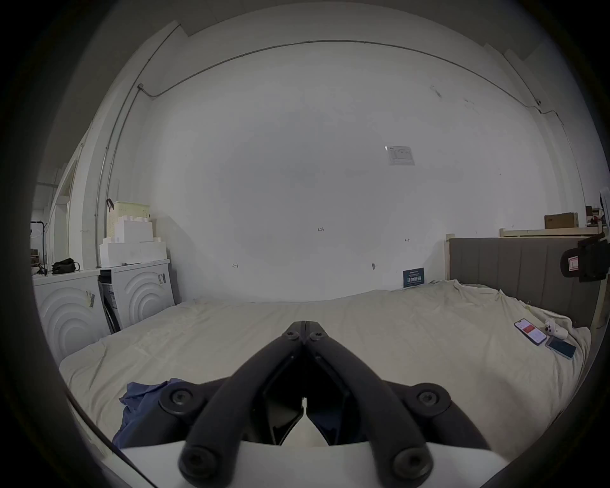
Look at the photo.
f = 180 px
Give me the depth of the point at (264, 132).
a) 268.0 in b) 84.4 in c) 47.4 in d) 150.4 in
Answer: c
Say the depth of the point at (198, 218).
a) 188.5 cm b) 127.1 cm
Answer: b
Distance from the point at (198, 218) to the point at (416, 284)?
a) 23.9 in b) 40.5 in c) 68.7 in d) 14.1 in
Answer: c
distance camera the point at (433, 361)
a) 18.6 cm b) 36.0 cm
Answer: b
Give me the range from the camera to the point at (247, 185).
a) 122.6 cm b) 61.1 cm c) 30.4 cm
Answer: a
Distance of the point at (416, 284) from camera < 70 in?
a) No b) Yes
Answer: b
